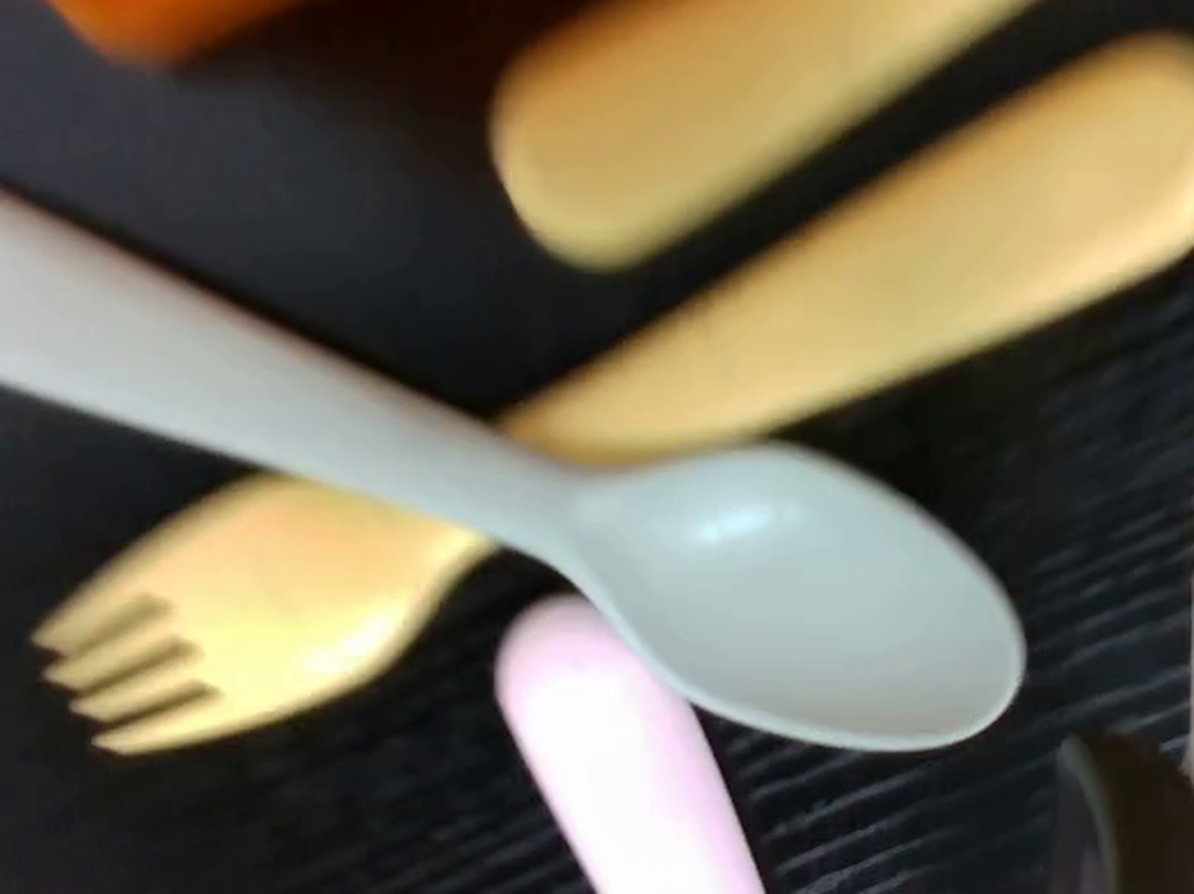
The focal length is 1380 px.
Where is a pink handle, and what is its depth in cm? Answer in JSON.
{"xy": [618, 753], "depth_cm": 17.7}
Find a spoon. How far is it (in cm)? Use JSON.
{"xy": [785, 588], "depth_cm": 17.4}
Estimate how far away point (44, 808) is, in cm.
19.1
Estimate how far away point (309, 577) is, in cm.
18.1
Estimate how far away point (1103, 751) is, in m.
0.107
